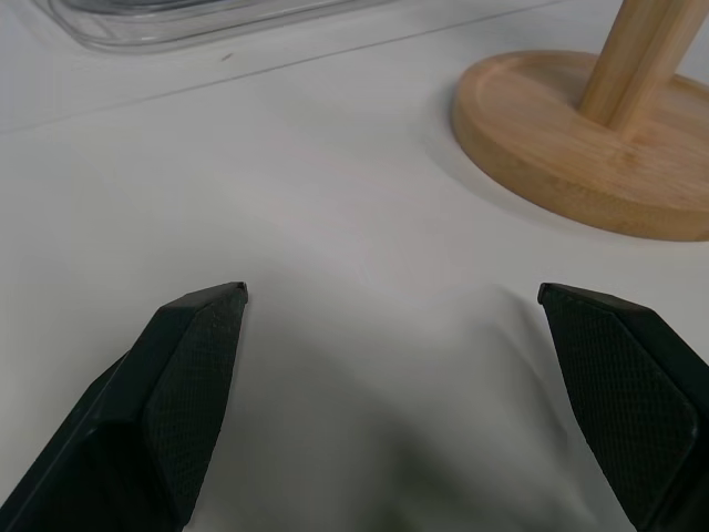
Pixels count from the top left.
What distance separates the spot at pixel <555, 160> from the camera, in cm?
About 15.8 centimetres

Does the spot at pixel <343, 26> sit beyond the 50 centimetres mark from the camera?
Nope

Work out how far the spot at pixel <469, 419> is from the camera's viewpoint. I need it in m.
About 0.098 metres

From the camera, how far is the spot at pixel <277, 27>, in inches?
About 10.0 inches

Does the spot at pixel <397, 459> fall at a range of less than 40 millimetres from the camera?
Nope

